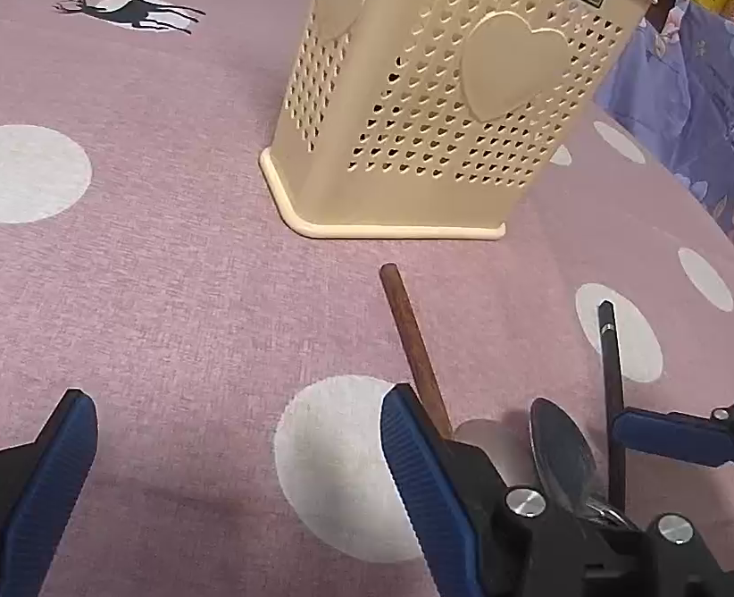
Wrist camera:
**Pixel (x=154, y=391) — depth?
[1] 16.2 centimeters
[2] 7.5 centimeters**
1

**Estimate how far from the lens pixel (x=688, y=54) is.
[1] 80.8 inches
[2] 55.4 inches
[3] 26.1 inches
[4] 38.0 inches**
4

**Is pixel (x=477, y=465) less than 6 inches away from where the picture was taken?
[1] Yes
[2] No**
1

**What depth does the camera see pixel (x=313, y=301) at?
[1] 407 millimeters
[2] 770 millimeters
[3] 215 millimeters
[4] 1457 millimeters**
3

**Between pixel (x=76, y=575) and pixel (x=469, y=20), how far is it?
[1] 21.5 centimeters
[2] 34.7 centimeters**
1

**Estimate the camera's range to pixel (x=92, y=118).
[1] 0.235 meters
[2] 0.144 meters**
1

